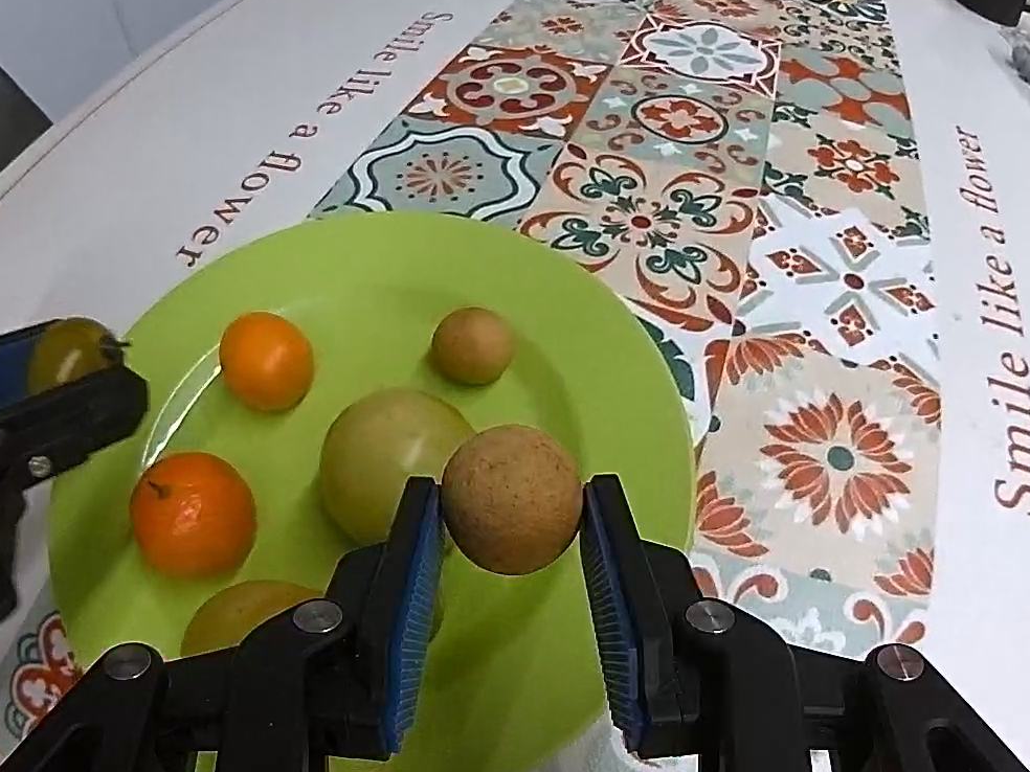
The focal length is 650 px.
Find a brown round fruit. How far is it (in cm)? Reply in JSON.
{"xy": [511, 481], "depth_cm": 10.5}
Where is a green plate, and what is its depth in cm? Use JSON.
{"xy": [511, 684], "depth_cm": 15.0}
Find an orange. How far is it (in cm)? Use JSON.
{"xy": [191, 500], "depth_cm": 16.3}
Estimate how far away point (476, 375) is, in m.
0.214
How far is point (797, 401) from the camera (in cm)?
21.7
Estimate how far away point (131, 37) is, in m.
0.875
